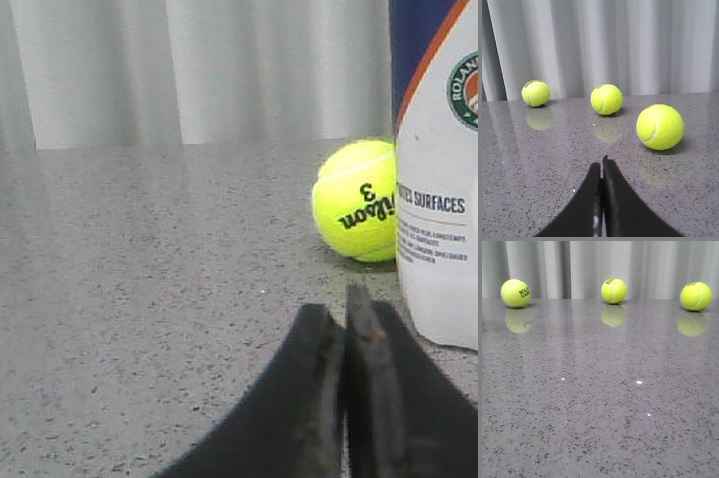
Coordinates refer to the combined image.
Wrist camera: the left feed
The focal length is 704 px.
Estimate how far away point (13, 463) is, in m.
0.256
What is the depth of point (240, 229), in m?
0.460
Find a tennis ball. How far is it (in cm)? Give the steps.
Position in the image: (356, 200)
Endpoints: (351, 143), (354, 259)
Apparent size = sqrt((354 - 351)**2 + (259 - 143)**2) = 116 px
Physical size ~ 6.4 cm
Distance from the camera = focal length * physical size / apparent size = 704 * 6.4 / 116 = 38.8 cm
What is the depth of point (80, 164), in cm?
63.6
